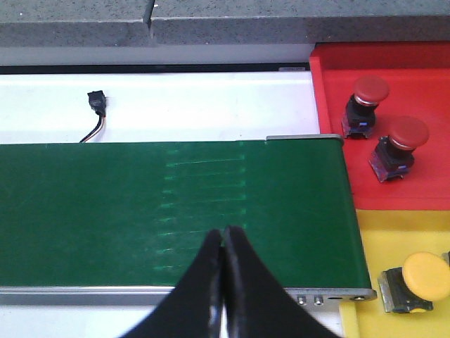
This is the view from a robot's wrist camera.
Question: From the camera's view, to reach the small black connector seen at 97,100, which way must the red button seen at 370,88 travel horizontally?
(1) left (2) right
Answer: 1

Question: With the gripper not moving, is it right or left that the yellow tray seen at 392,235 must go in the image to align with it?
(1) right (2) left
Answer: 2

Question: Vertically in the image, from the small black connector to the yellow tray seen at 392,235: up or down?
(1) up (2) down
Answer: 2

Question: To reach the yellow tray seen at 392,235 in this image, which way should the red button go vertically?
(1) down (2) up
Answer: 1

